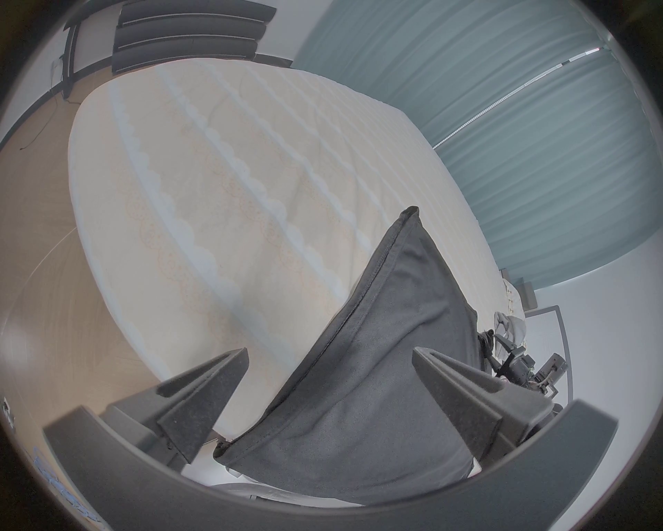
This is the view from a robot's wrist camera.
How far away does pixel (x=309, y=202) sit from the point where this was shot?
18.3 cm
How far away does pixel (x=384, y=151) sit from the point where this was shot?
36.3 cm
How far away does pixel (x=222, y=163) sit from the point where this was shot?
13.8 cm
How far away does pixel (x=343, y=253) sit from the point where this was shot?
18.9 cm
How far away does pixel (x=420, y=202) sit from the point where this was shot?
37.4 cm
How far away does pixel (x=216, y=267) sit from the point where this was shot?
11.5 cm
